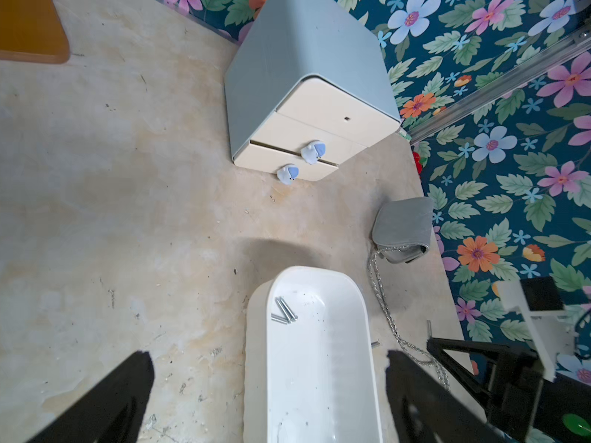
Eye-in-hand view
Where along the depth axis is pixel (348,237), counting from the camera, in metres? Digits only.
0.468
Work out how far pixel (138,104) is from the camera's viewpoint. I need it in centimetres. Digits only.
28.5
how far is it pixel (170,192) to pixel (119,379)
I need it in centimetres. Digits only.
24.0
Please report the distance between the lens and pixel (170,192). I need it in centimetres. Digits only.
27.9
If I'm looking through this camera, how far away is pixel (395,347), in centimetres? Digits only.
46.1
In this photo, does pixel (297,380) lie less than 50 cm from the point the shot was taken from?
Yes
